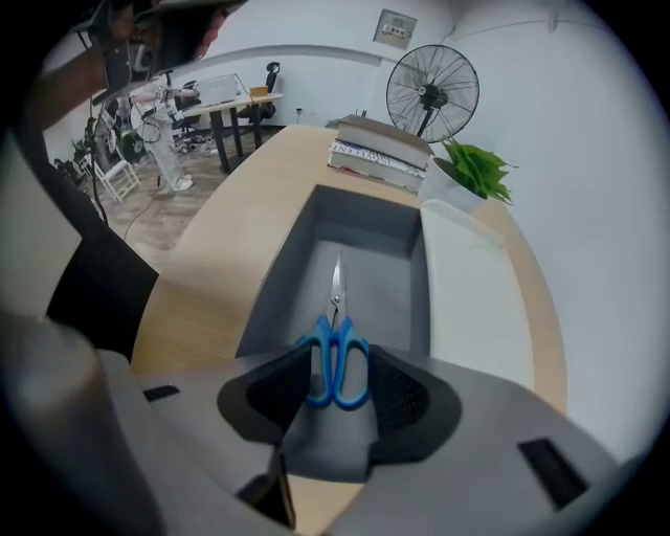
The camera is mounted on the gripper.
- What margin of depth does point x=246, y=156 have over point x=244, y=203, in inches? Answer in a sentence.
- That's about 52.0 inches.
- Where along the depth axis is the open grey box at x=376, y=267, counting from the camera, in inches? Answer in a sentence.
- The open grey box at x=376, y=267 sits about 7.1 inches away.
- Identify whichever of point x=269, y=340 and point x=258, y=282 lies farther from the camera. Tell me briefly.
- Looks like point x=258, y=282.
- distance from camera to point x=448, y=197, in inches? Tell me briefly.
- Estimated at 7.5 inches.
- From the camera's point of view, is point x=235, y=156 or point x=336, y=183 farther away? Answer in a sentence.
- Point x=235, y=156 is further away.
